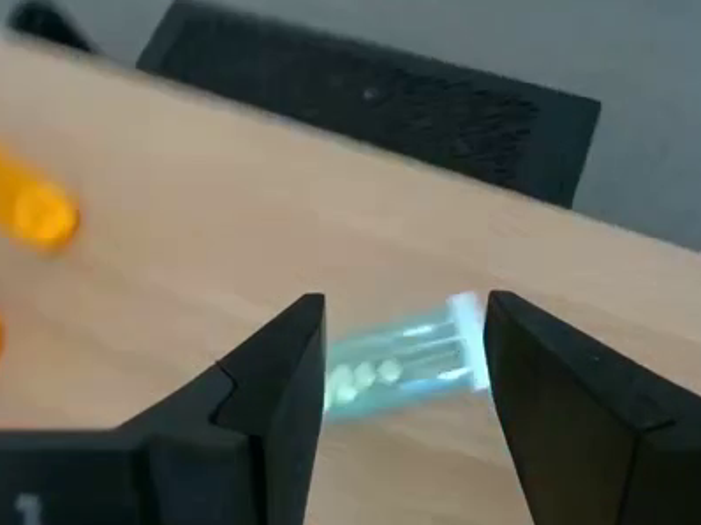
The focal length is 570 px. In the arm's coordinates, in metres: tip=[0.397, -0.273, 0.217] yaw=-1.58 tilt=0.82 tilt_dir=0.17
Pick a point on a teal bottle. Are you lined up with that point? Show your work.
Teal bottle: pixel (400, 362)
Going straight down, the gripper lands at: (431, 379)
Error right in the picture ≈ -0.009 m
Error up in the picture ≈ 0.006 m
Picture right, in the arm's axes = (cos(yaw), sin(yaw)) = (cos(-1.58), sin(-1.58)) = (-0.009, -1.000)
Picture up, in the arm's axes = (-sin(yaw), cos(yaw)) = (1.000, -0.009)
Move = error right × picture right + error up × picture up = -0.009 × (-0.009, -1.000) + 0.006 × (1.000, -0.009) = (0.006, 0.009) m
Goal = tip + move = (0.397, -0.273) + (0.006, 0.009) = (0.403, -0.264) m
Length of the move = √(0.006² + 0.009²) = 0.011 m
Lined up (within 0.02 m)? 0.011 < 0.02, so yes
